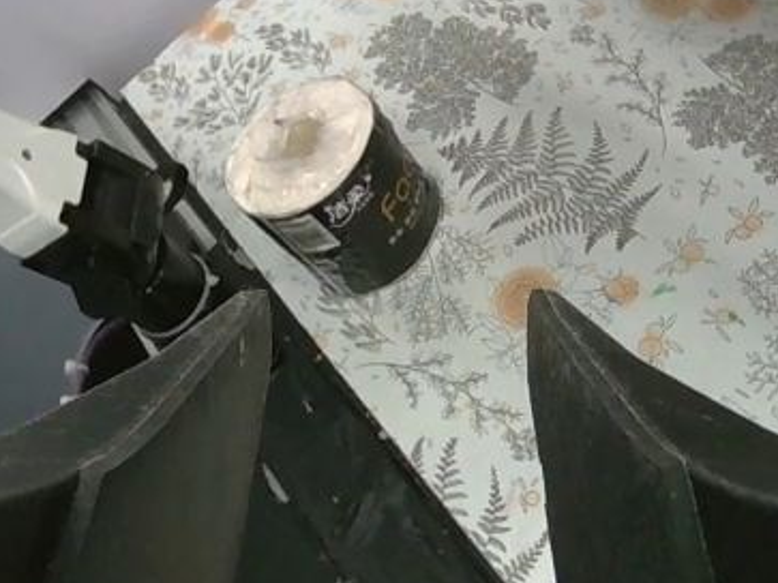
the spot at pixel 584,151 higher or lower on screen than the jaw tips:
higher
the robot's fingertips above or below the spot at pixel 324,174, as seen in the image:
below
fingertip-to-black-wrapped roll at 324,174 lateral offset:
left by 4.4cm
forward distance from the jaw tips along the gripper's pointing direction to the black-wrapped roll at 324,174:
23.7cm
